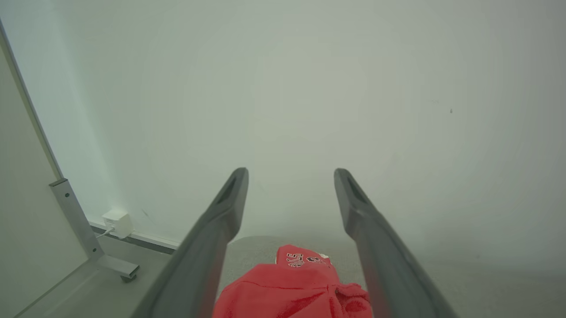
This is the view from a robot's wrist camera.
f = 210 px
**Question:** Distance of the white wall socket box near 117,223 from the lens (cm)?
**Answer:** 78.5 centimeters

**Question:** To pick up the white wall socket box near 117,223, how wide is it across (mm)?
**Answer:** 97 millimeters

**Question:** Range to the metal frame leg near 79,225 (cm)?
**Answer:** 66.7 centimeters

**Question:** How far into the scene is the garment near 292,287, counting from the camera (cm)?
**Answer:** 20.2 centimeters

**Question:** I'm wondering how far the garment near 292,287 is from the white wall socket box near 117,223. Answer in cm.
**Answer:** 86.6 centimeters

